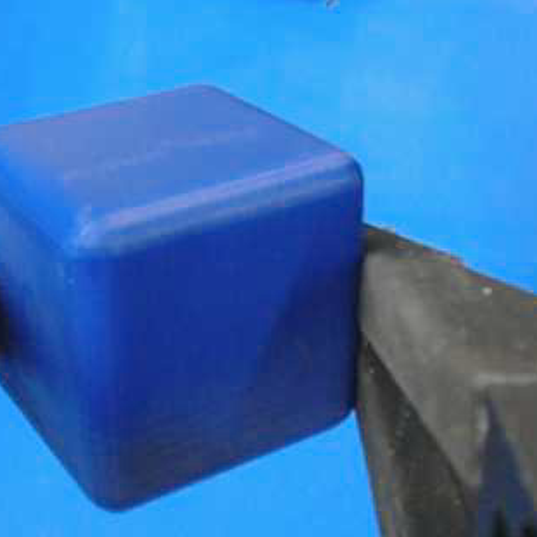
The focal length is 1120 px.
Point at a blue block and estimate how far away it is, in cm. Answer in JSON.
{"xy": [166, 284], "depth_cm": 12.4}
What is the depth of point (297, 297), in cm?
13.5
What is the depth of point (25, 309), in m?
0.138
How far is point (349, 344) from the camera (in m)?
0.134
